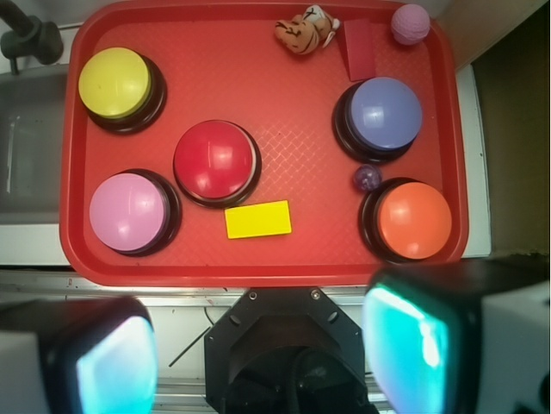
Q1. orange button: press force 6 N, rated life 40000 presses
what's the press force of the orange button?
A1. The orange button's press force is 6 N.

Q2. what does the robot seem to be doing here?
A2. Probably pressing buttons or picking up small toys.

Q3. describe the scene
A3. A red tray holds several round push buttons in different colours, along with blocks, small balls and a tiger-striped toy. There's a grey sink with a dark tap at the left. The gripper is at the bottom edge, with glowing cyan areas on both sides.

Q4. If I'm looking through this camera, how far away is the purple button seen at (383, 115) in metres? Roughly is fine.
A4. 0.26 m.

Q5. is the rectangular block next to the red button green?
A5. No, it's yellow.

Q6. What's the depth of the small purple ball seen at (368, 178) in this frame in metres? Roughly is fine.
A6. 0.27 m.

